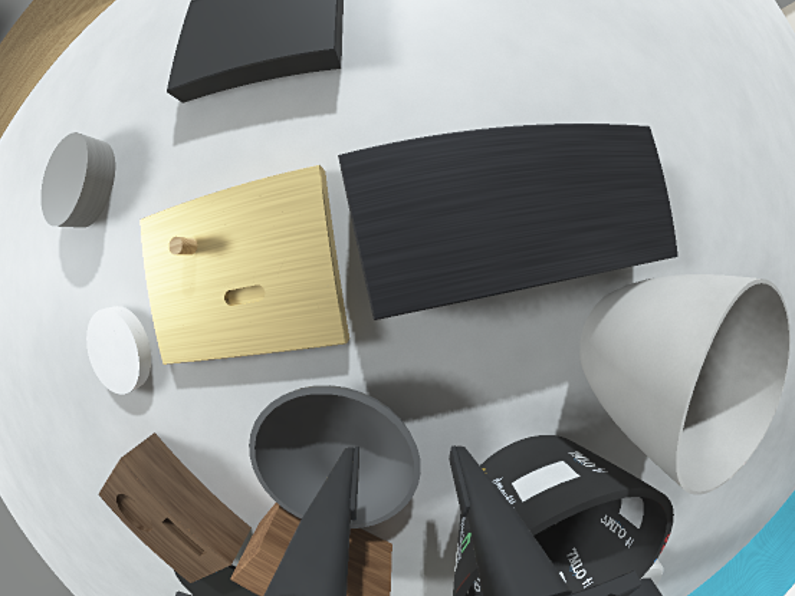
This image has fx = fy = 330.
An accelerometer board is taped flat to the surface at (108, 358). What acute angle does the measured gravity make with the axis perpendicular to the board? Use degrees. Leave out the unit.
0
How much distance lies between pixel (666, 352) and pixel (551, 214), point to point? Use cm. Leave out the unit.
6.3
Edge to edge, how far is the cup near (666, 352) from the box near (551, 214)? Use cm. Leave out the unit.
0.7
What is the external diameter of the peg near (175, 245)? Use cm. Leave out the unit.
0.8
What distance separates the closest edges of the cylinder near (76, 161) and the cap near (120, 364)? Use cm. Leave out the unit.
5.9
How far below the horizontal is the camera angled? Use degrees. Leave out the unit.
84
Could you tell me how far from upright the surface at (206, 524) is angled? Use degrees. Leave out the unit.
0
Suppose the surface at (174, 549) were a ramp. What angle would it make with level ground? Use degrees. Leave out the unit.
0
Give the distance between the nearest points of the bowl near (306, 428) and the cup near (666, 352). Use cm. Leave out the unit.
8.4
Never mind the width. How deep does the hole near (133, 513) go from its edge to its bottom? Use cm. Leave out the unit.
0.4
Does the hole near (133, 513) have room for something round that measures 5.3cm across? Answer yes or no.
No
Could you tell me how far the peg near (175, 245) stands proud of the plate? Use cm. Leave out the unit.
1.3
